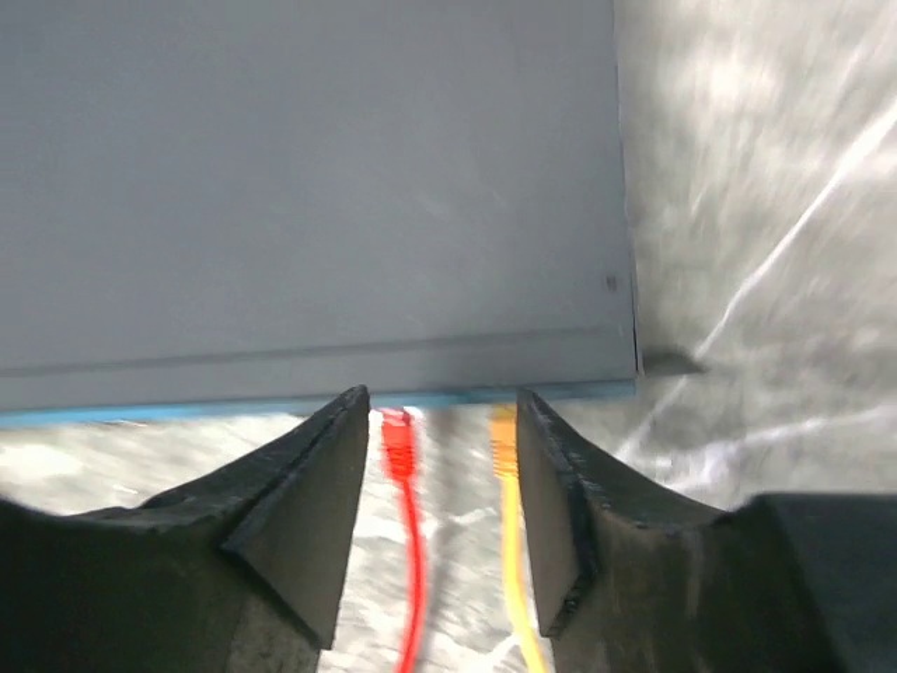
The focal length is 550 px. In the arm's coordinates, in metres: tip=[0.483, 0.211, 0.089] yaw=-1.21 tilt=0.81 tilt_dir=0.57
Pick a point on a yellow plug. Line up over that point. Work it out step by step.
Yellow plug: pixel (503, 428)
Where the gripper would land: (459, 385)
Gap right in the picture ~ 0.012 m
Gap up in the picture ~ -0.016 m
Picture right, in the arm's axes = (cos(yaw), sin(yaw)) = (cos(-1.21), sin(-1.21)) = (0.353, -0.936)
Picture up, in the arm's axes = (-sin(yaw), cos(yaw)) = (0.936, 0.353)
Move = gap right * picture right + gap up * picture up = 0.012 * (0.353, -0.936) + (-0.016) * (0.936, 0.353) = (-0.011, -0.017) m
Goal = tip + move = (0.483, 0.211) + (-0.011, -0.017) = (0.472, 0.194) m
Length of the move = sqrt((-0.011)**2 + (-0.017)**2) = 0.02025 m
Lined up already (within 0.02 m)? 0.02025 >= 0.02, so no
